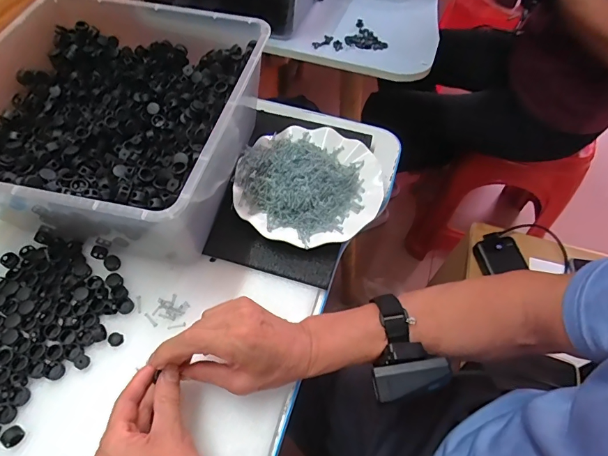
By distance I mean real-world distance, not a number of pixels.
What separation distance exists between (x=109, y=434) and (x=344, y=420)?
0.322 m

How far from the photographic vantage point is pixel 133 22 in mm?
520

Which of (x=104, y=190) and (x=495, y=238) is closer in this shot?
(x=104, y=190)

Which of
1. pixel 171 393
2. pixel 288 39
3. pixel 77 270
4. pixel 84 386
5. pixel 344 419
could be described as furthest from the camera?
pixel 288 39

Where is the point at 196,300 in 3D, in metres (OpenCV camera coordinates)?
(-0.121, 0.081, 0.451)

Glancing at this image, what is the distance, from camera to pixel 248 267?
47.1 centimetres

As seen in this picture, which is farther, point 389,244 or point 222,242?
point 389,244

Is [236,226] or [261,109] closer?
[236,226]

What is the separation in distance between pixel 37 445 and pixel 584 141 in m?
0.965

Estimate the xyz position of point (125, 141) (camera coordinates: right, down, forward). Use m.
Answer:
(-0.226, -0.109, 0.507)

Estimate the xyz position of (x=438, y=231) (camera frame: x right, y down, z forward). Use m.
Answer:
(0.366, 0.009, 1.091)

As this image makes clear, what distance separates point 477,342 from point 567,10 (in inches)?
20.81

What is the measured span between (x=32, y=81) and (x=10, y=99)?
0.038 meters

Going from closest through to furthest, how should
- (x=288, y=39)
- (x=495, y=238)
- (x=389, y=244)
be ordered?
(x=288, y=39)
(x=495, y=238)
(x=389, y=244)

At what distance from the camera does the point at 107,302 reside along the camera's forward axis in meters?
0.438

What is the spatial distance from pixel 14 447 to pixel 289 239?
326 millimetres

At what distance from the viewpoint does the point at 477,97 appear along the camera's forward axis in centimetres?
81.5

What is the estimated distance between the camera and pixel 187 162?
40.7cm

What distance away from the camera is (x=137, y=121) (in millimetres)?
511

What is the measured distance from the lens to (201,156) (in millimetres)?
365

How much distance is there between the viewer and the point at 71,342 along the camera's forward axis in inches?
16.35

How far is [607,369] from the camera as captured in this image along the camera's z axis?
28.9cm

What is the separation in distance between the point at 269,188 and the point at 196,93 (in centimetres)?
15.5
